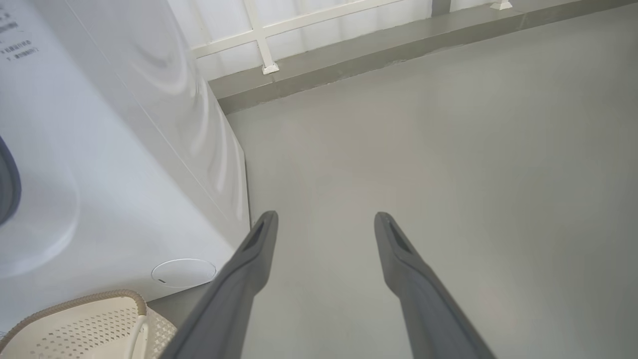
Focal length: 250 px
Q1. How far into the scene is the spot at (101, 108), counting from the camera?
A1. 22.5 cm

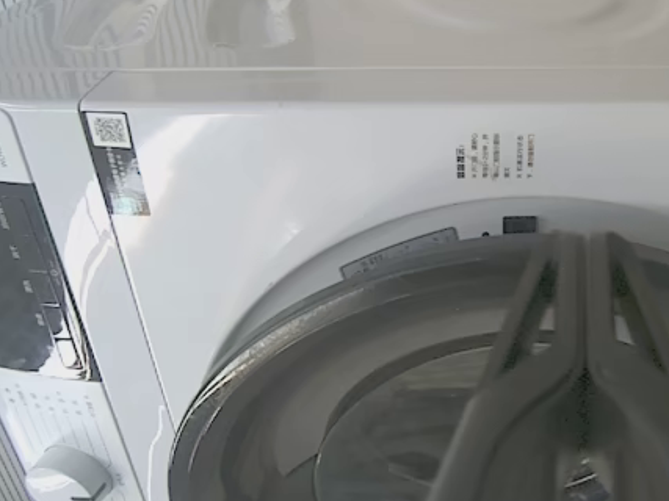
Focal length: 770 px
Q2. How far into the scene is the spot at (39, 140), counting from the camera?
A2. 46.5 cm

